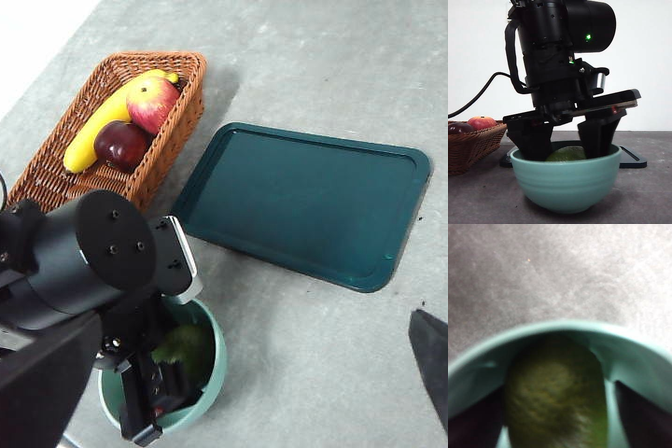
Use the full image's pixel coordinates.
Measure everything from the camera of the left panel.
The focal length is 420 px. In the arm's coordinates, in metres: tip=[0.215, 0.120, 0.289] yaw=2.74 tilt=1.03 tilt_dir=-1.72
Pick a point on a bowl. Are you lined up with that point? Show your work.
Bowl: at (215, 369)
Spot straight below the gripper: (383, 443)
Error right in the image ≈ -0.112 m
Error up in the image ≈ 0.047 m
Image right, in the arm's axes = (cos(yaw), sin(yaw)) = (cos(2.74), sin(2.74)) = (-0.920, 0.391)
Image up, in the arm's axes = (-sin(yaw), cos(yaw)) = (-0.391, -0.920)
Move = error right × image right + error up × image up = -0.112 × (-0.920, 0.391) + 0.047 × (-0.391, -0.920) = (0.085, -0.087) m
Target = tip + move = (0.215, 0.120) + (0.085, -0.087) = (0.300, 0.033) m
Distance to move = √(0.085² + (-0.087)²) = 0.122 m
Lined up (within 0.02 m)? 0.122 ≥ 0.02, so no
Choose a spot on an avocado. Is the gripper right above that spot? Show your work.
Avocado: at (186, 344)
Spot straight below the gripper: (383, 443)
Error right in the image ≈ -0.140 m
Error up in the image ≈ 0.071 m
Image right, in the arm's axes = (cos(yaw), sin(yaw)) = (cos(2.74), sin(2.74)) = (-0.920, 0.391)
Image up, in the arm's axes = (-sin(yaw), cos(yaw)) = (-0.391, -0.920)
Move = error right × image right + error up × image up = -0.140 × (-0.920, 0.391) + 0.071 × (-0.391, -0.920) = (0.101, -0.120) m
Target = tip + move = (0.215, 0.120) + (0.101, -0.120) = (0.316, 0.000) m
Distance to move = √(0.101² + (-0.120)²) = 0.157 m
Lined up (within 0.02 m)? 0.157 ≥ 0.02, so no
